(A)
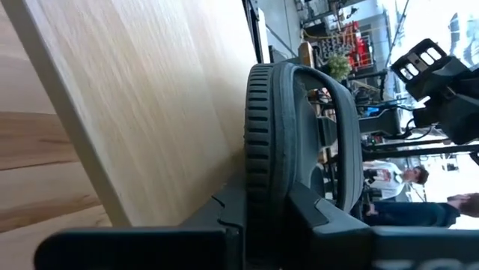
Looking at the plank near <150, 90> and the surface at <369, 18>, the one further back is the surface at <369, 18>.
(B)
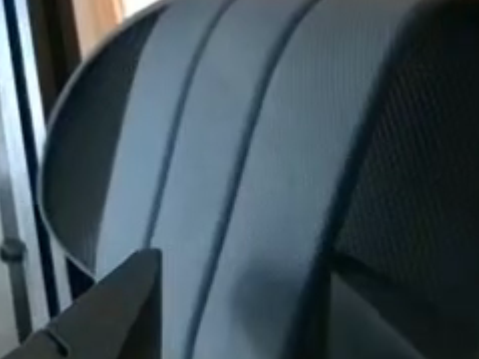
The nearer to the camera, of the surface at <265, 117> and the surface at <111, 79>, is the surface at <265, 117>.
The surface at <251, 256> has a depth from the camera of 11.6 cm.
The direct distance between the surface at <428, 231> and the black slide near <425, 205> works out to 0.4 cm.
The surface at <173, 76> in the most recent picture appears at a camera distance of 13.8 cm.
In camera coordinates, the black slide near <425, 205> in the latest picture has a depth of 10.9 cm.
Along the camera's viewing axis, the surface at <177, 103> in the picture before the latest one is 13.4 cm out.
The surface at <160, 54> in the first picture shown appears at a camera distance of 12.6 cm.
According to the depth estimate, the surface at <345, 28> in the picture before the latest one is 489.9 cm from the camera.
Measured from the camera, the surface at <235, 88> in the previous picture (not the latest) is 20.1 cm away.
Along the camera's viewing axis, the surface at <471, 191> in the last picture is 11.0 cm out.
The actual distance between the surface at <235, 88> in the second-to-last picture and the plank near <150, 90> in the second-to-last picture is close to 9.5 cm.
